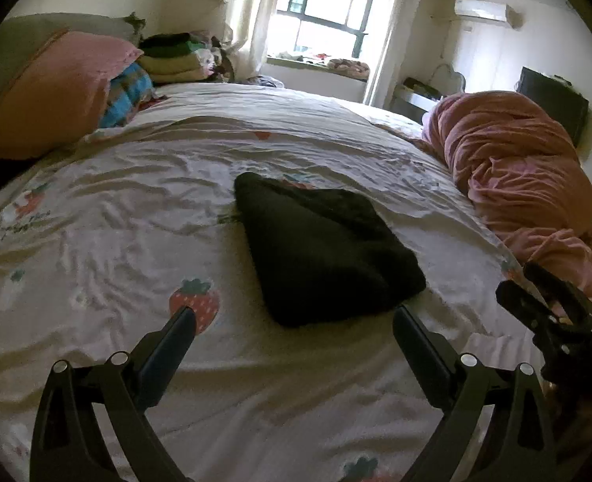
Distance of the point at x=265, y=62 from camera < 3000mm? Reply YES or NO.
YES.

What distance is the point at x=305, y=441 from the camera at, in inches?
5.7in.

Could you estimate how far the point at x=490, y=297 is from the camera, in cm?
30.7cm.

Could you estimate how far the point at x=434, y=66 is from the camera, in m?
2.167m.

